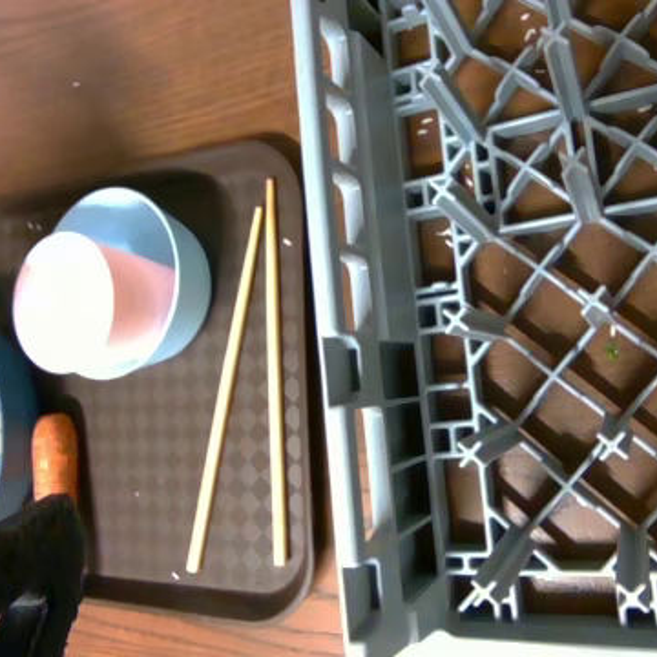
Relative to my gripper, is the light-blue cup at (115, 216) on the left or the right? left
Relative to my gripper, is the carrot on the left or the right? left
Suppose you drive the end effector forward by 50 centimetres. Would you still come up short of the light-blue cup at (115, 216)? nope
